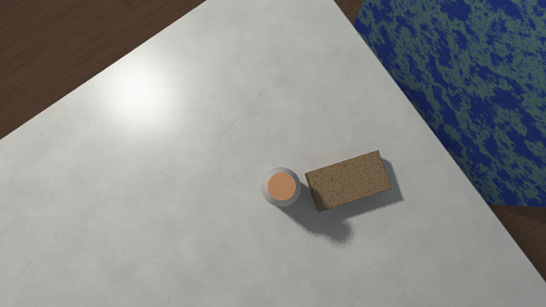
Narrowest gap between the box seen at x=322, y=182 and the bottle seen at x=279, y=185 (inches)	0.6 inches
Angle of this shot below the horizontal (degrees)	85°
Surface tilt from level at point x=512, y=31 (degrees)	90°
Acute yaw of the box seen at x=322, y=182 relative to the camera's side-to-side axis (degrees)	18°
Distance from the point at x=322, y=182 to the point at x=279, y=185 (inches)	4.3 inches
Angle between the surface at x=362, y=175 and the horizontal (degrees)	0°
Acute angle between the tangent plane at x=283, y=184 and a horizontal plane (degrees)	0°
